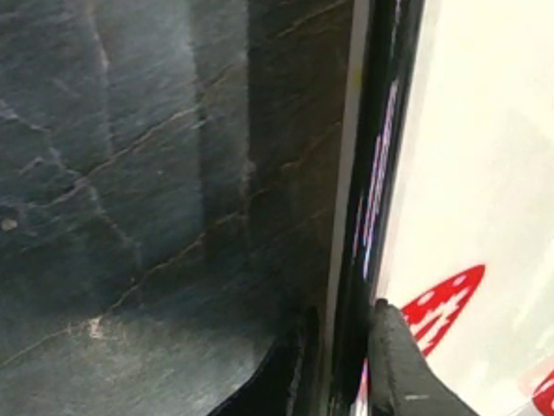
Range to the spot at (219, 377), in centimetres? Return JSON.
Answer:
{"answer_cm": 14.6}
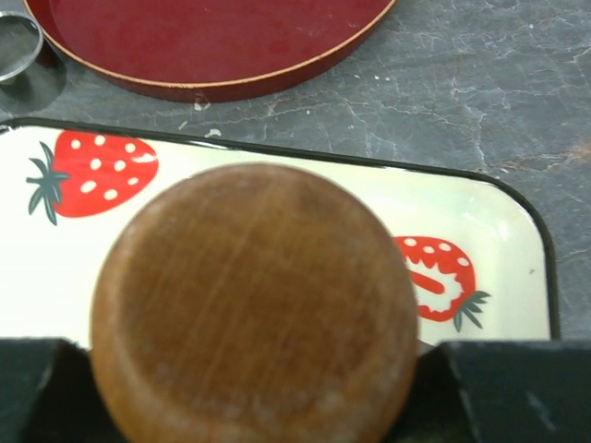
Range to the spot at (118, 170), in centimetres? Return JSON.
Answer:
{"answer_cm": 24.4}
